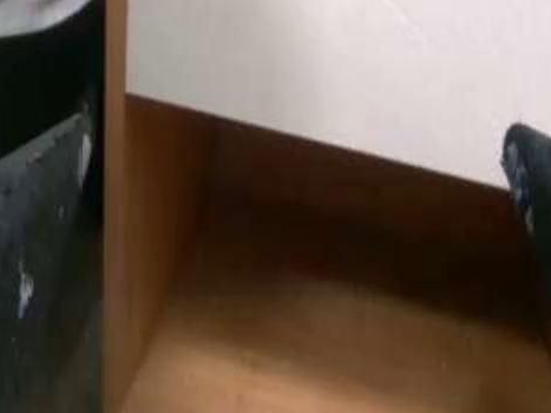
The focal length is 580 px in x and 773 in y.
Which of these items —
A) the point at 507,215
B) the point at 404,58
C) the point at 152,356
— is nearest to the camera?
the point at 404,58

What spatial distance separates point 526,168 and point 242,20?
0.206m

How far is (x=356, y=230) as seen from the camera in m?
0.660

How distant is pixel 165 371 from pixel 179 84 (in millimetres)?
227

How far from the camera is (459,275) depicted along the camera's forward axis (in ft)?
2.075

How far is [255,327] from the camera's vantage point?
536 mm

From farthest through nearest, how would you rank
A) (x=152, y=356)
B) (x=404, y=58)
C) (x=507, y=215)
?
(x=507, y=215) → (x=152, y=356) → (x=404, y=58)

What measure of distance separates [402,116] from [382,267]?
1.072 ft

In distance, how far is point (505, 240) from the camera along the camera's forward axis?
0.657 metres

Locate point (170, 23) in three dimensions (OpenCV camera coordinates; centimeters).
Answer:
(-5.9, -7.7, 31.2)

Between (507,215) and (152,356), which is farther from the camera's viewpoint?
(507,215)

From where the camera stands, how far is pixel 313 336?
1.762ft

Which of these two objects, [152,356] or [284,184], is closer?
[152,356]

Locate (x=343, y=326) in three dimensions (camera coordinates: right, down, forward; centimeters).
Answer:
(6.3, 8.3, 55.3)

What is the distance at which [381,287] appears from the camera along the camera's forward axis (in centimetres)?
60.2

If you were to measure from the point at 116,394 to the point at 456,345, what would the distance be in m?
0.313

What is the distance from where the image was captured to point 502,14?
28.5 cm

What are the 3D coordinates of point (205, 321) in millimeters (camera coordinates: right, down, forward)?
(-64, 77, 531)

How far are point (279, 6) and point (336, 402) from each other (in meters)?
0.282

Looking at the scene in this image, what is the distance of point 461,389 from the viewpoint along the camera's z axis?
52.1cm

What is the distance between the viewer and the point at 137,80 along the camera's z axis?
0.330m

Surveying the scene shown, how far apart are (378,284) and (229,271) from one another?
6.01 inches

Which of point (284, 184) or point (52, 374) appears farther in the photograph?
point (284, 184)
